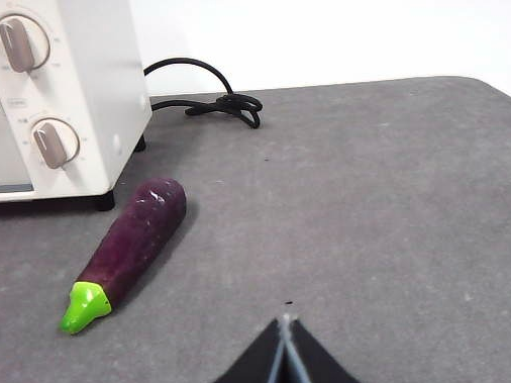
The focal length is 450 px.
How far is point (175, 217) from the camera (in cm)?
37.8
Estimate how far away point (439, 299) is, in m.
0.316
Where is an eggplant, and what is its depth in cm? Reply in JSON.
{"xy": [137, 234], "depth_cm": 33.5}
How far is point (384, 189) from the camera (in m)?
0.451
